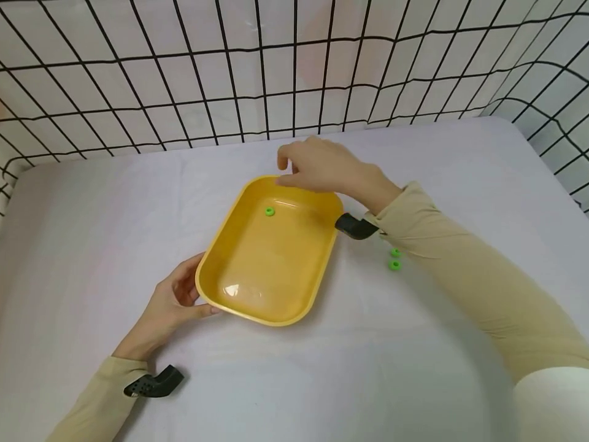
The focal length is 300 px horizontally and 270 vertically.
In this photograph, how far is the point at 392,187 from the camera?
0.318 m

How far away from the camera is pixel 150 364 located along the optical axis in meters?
0.386

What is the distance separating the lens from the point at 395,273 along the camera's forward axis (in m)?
0.469

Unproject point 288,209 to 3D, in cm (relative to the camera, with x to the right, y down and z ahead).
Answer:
(-1.0, -2.3, 51.9)

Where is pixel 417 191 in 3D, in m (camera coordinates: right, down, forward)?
(0.125, -0.033, 0.310)

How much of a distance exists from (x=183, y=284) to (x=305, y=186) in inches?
9.32

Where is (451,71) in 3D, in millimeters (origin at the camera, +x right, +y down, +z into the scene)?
(274, -291, 535)

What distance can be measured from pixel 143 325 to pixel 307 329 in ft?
0.718

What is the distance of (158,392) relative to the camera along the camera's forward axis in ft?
1.146

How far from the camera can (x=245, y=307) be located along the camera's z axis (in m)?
0.423

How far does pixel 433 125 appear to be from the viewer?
635mm

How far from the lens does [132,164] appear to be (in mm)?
565

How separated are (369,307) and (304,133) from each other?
385 millimetres

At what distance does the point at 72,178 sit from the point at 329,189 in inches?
20.20

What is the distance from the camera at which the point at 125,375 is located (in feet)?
1.095

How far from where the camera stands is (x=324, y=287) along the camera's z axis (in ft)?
1.488

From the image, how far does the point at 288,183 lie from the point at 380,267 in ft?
0.716

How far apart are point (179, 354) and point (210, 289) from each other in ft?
0.335
